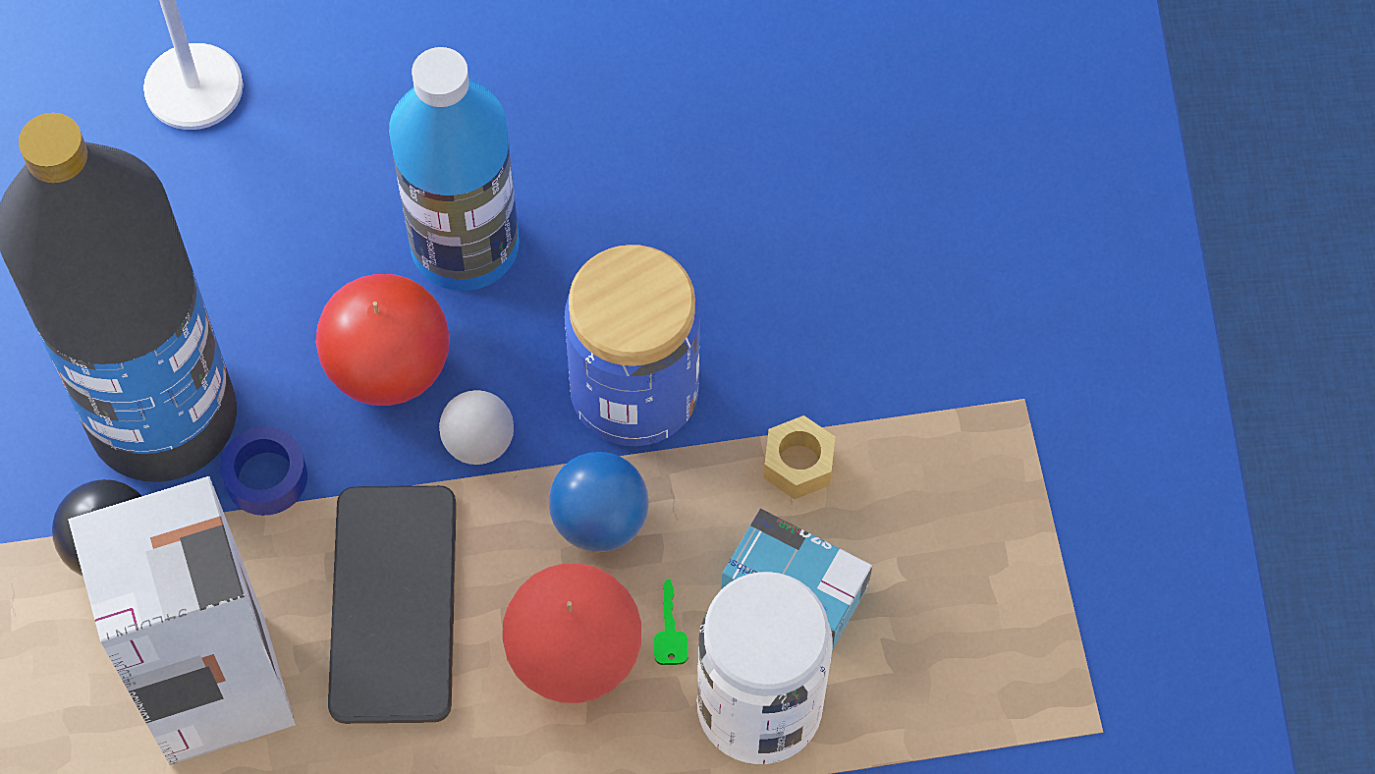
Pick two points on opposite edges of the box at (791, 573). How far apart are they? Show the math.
Physical span ≈ 7.4 cm
Opposite edges: (738, 544), (854, 609)
Span in the image = √((854 − 738)² + (609 − 544)²) = 133 px
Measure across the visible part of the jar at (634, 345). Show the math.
Physical span ≈ 7.3 cm
Opposite edges: (567, 345), (698, 345)
Span in the image = 698 − 567 = 131 px
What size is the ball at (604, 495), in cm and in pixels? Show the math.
Physical span ≈ 5.5 cm
Opposite edges: (563, 537), (633, 467)
Span in the image = √((633 − 563)² + (537 − 467)²) = 99 px
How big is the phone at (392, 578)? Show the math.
Physical span ≈ 14.0 cm
Opposite edges: (389, 722), (395, 486)
Span in the image = √((395 − 389)² + (722 − 486)²) = 236 px
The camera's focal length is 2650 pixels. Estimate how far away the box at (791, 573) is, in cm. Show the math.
Distance from the camera = focal length × physical span / span in the image = 2650 × 7.4 / 133 = 147.4 cm
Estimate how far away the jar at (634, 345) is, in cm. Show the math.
Distance from the camera = focal length × physical span / span in the image = 2650 × 7.3 / 131 = 147.7 cm
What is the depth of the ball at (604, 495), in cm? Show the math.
Distance from the camera = focal length × physical span / span in the image = 2650 × 5.5 / 99 = 147.2 cm
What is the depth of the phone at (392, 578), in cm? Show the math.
Distance from the camera = focal length × physical span / span in the image = 2650 × 14.0 / 236 = 157.2 cm
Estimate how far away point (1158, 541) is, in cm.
152.5
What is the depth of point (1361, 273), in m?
2.37
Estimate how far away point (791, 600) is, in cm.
137.3
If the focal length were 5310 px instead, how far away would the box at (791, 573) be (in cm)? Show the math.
Distance from the camera = focal length × physical span / span in the image = 5310 × 7.4 / 133 = 295.4 cm
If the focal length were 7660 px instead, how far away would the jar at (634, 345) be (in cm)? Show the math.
Distance from the camera = focal length × physical span / span in the image = 7660 × 7.3 / 131 = 426.9 cm
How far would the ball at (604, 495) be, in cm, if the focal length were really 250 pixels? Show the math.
Distance from the camera = focal length × physical span / span in the image = 250 × 5.5 / 99 = 13.9 cm
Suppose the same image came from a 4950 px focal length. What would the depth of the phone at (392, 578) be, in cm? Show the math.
Distance from the camera = focal length × physical span / span in the image = 4950 × 14.0 / 236 = 293.6 cm
